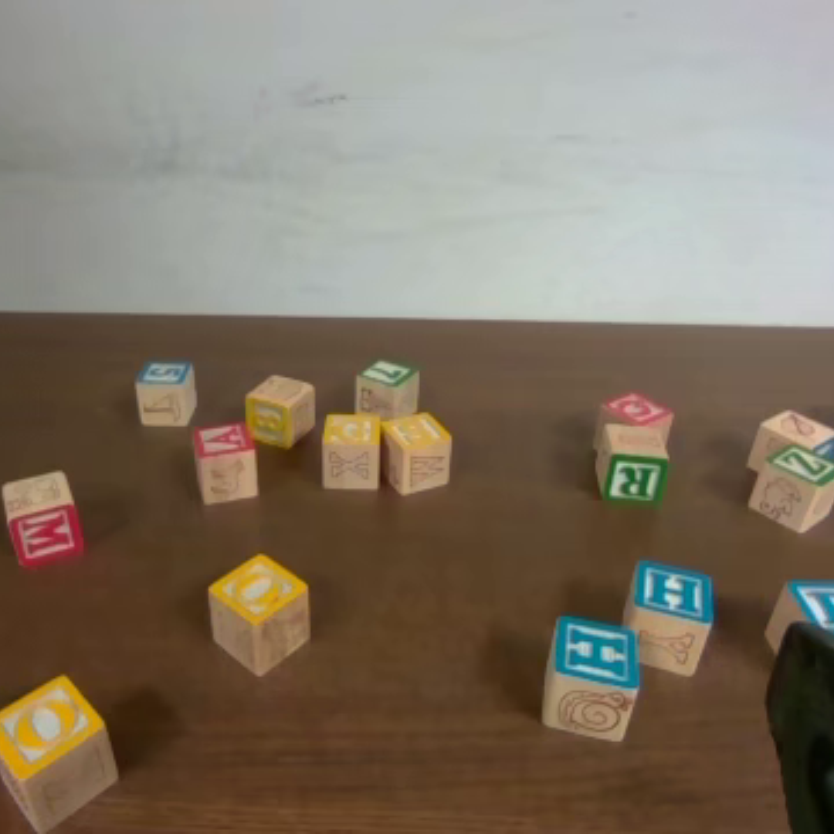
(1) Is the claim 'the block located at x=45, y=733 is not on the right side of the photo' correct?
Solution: Yes
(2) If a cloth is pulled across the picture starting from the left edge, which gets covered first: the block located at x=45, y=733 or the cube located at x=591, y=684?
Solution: The block
